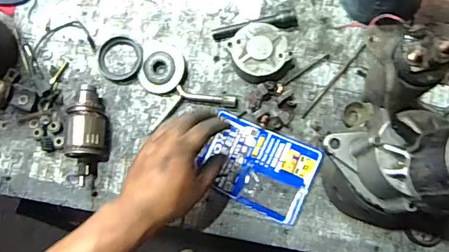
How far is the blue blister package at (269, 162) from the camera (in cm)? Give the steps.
Opposite edges: (201, 148), (308, 192)
Real span ≈ 16.4 cm
Span in the image = √((308 − 201)² + (192 − 148)²) = 116 px
Focal length ≈ 440 px
Depth = focal length × real span ÷ span in the image = 440 × 16.4 ÷ 116 = 62.2 cm
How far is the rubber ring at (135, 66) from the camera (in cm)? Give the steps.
Opposite edges: (119, 36), (119, 81)
Real span ≈ 6.8 cm
Span in the image = 81 − 36 = 45 px
Depth = focal length × real span ÷ span in the image = 440 × 6.8 ÷ 45 = 66.5 cm
